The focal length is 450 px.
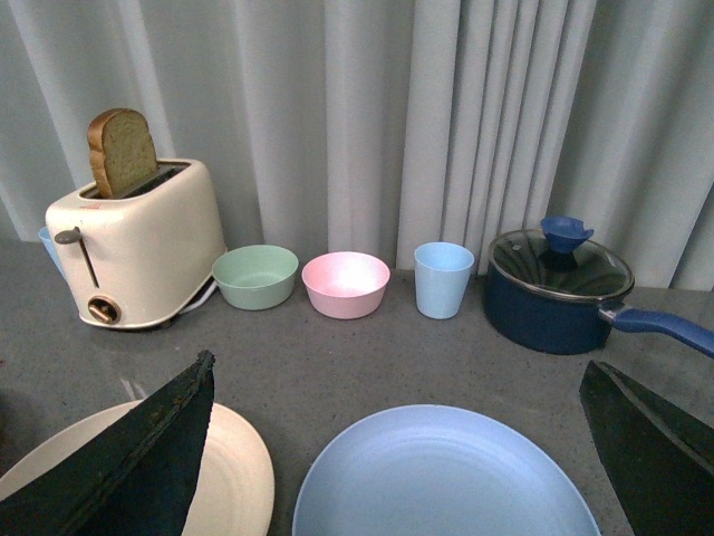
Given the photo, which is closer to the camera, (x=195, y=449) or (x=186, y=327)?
(x=195, y=449)

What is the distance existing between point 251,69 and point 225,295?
0.292 m

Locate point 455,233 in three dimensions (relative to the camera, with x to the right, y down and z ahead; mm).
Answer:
(141, -57, 639)

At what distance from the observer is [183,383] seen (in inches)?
3.39

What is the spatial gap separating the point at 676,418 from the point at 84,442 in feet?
1.449

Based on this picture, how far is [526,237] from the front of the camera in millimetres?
596

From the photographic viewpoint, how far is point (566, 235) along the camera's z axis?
0.521 meters

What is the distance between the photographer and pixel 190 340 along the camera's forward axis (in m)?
0.542

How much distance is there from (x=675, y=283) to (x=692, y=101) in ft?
0.863

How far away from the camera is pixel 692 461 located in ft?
0.234

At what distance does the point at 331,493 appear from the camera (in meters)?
0.357

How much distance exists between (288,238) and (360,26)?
316mm

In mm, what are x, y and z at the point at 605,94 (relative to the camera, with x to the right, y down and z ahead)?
(306, -221, 544)

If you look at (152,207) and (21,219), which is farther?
(21,219)

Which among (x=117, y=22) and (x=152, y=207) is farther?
(x=117, y=22)

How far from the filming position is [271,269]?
66.5 centimetres

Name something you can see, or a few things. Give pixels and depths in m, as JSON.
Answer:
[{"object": "blue plate", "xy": [445, 480], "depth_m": 0.379}, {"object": "cream plate", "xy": [241, 465], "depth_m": 0.372}, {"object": "dark blue pot", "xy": [557, 292], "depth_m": 0.487}]

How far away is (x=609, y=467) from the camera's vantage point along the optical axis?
0.091 metres
